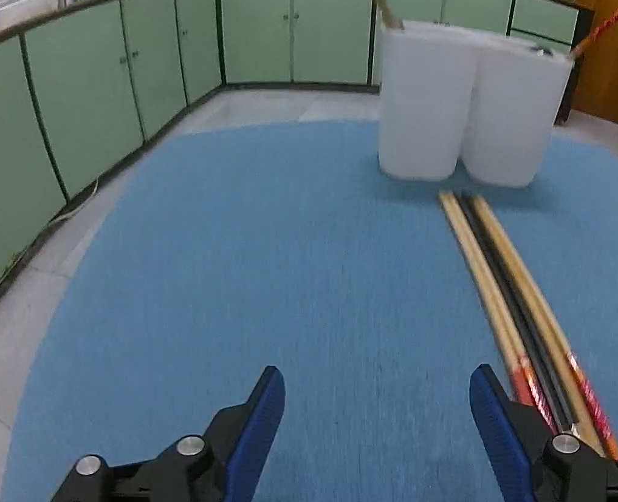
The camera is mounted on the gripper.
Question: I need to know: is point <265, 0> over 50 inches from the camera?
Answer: Yes

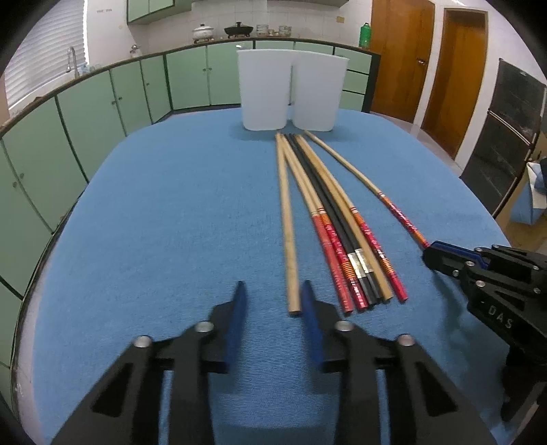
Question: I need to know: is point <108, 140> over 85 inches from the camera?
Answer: No

